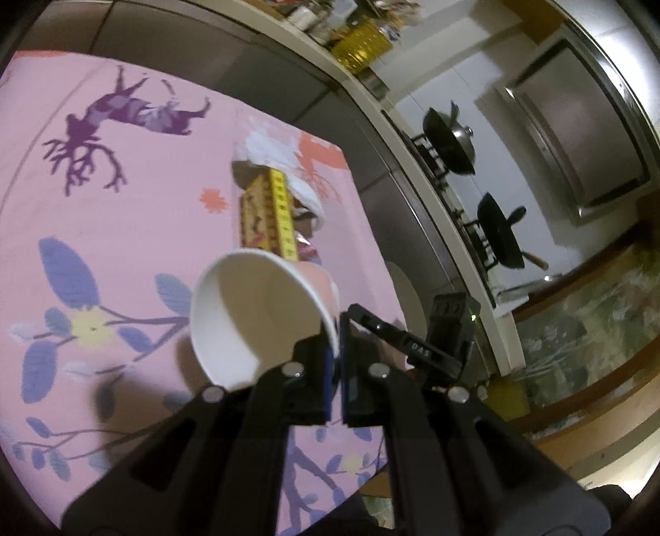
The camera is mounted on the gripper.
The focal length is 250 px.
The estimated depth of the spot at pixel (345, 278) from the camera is 36.1 centimeters.
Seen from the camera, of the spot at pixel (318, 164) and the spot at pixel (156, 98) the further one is the spot at pixel (318, 164).
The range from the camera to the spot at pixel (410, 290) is 63.6 centimeters.
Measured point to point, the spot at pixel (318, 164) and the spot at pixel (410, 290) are 38.7 centimeters apart.
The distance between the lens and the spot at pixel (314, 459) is 19.8 centimeters.
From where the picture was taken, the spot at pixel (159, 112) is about 21.2 centimeters away.
